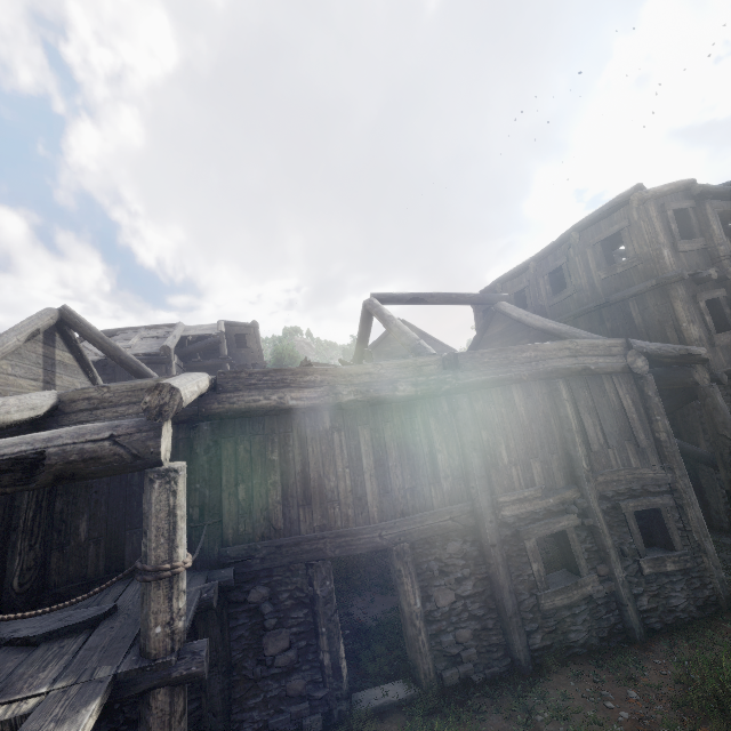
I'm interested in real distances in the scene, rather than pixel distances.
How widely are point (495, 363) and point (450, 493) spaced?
2.83 m

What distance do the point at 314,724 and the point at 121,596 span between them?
344 centimetres

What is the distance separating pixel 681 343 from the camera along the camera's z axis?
1002 cm

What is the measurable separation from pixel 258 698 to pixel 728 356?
13.4m

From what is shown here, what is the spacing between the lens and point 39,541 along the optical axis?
17.2 ft

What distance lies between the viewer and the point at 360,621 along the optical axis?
8.23 metres

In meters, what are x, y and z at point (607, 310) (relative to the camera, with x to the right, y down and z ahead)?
(7.89, -1.81, 11.94)

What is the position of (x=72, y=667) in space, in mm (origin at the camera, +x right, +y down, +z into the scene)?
(-2815, 2903, 3512)

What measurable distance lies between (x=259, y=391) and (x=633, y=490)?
798 centimetres

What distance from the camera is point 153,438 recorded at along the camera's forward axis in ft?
12.7

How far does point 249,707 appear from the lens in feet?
17.7

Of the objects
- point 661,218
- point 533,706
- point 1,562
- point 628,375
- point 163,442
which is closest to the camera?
point 163,442

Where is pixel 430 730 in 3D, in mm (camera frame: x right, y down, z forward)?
(871, 4926, 4934)

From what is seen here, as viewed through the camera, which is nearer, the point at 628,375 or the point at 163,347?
the point at 628,375

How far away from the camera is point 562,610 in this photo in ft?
22.3

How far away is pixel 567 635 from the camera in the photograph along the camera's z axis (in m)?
6.71

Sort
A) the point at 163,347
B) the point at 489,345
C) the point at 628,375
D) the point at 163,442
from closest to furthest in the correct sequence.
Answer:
the point at 163,442
the point at 628,375
the point at 489,345
the point at 163,347

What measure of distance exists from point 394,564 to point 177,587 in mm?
3771

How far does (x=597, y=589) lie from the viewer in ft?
22.8

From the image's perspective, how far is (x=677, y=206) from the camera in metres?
10.8

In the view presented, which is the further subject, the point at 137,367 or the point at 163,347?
the point at 163,347

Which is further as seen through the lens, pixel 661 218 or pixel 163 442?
pixel 661 218

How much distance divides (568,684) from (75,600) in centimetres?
725
